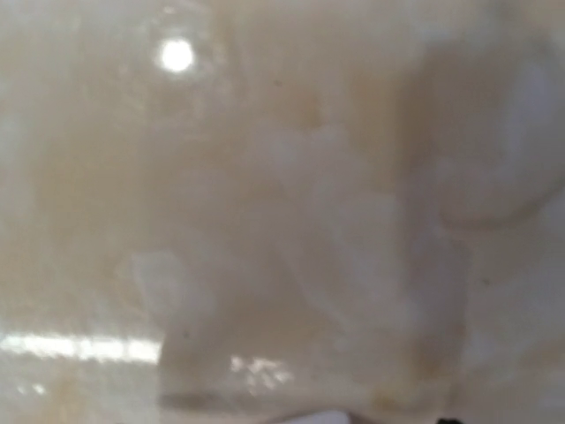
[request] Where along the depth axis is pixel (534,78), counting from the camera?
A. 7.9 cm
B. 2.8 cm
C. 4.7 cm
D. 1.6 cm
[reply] A
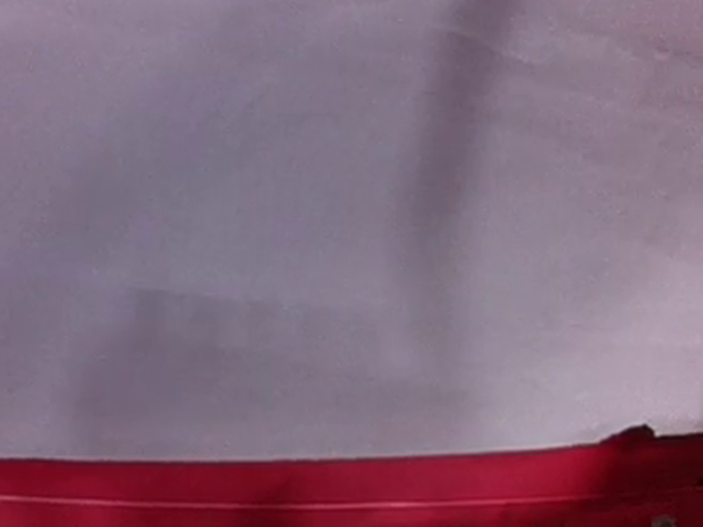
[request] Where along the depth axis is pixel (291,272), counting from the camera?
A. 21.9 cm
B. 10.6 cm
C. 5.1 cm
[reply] B
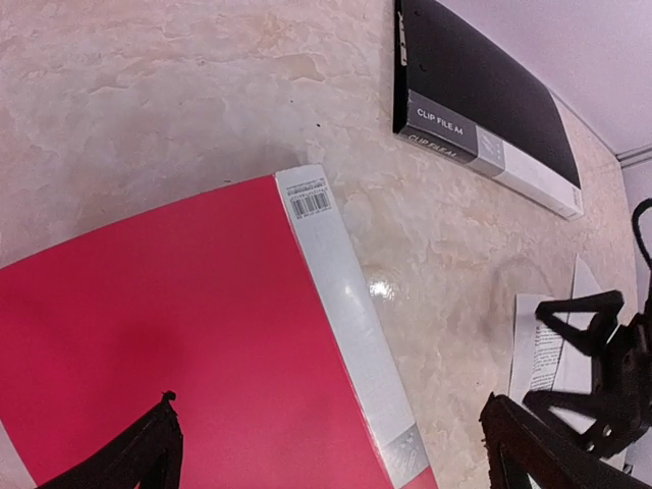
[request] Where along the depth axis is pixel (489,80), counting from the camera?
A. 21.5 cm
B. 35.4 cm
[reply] B
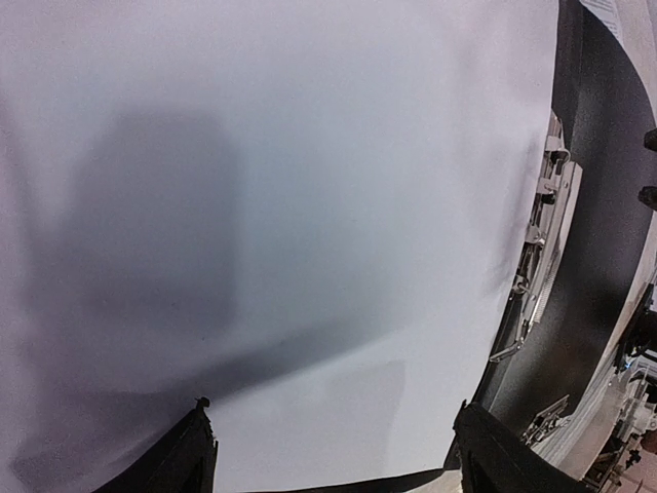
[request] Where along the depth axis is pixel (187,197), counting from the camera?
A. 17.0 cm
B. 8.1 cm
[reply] B
